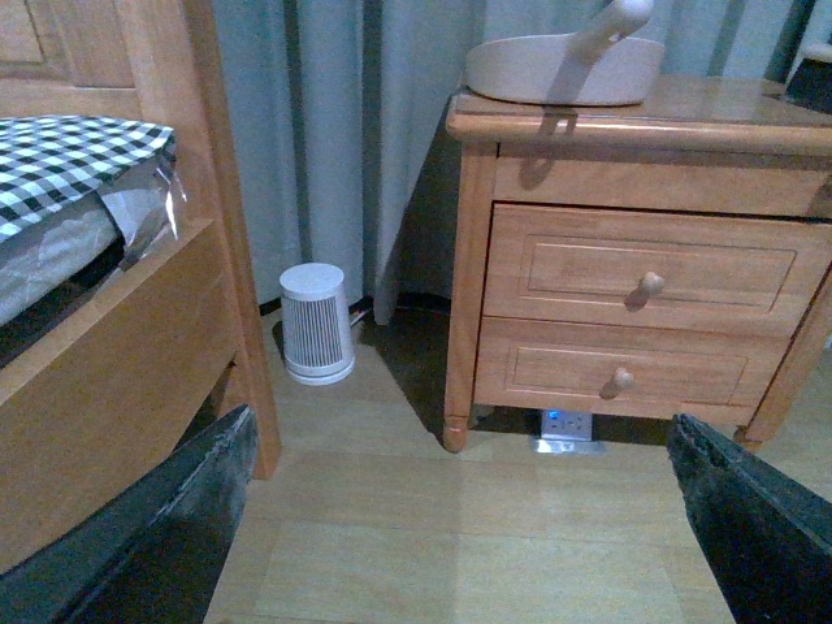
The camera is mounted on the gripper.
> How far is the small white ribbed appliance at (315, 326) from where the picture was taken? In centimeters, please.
88.0 centimeters, roughly.
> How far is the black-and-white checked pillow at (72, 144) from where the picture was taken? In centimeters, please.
39.4 centimeters, roughly.
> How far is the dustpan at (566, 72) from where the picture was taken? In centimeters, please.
52.6 centimeters, roughly.
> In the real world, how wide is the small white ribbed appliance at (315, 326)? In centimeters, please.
Maybe 11.4 centimeters.
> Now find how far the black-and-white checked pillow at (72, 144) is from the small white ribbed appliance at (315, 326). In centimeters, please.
It comes to 51.6 centimeters.
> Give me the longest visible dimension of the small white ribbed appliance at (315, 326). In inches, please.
8.7 inches end to end.
